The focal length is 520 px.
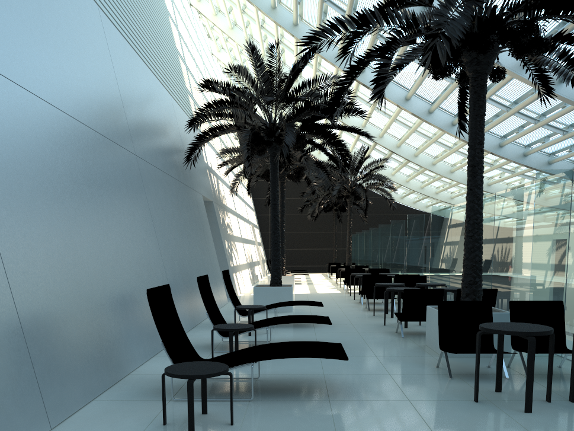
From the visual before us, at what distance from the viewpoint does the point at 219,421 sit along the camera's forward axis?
4.41 meters

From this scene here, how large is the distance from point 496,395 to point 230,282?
6744 millimetres

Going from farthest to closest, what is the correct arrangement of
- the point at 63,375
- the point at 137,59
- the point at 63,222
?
the point at 137,59 → the point at 63,222 → the point at 63,375

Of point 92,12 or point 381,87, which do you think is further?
point 92,12

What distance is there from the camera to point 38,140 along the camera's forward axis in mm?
5703

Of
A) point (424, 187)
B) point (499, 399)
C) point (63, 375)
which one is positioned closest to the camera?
point (63, 375)

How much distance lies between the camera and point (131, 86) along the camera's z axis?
10454 mm

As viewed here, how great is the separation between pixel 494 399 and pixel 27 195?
16.6ft

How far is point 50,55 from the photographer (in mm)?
6745

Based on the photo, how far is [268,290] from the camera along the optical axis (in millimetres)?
13003

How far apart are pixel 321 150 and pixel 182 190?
4148mm

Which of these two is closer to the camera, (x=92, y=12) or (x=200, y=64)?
(x=92, y=12)

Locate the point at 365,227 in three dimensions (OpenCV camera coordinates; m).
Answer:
(5.71, 0.88, 38.22)

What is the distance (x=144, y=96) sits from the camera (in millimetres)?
11366

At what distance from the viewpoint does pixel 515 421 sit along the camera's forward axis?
4348 mm

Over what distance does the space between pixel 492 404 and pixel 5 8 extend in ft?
21.0

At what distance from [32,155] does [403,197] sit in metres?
33.4

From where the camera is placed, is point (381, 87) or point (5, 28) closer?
point (5, 28)

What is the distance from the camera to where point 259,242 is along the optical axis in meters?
34.7

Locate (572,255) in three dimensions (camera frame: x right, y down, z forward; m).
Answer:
(3.97, 0.55, 7.16)

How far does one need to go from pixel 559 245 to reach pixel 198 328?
21.7ft

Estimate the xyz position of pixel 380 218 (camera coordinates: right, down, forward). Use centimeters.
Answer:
(678, 24, 3825)

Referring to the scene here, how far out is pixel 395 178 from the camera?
104 ft
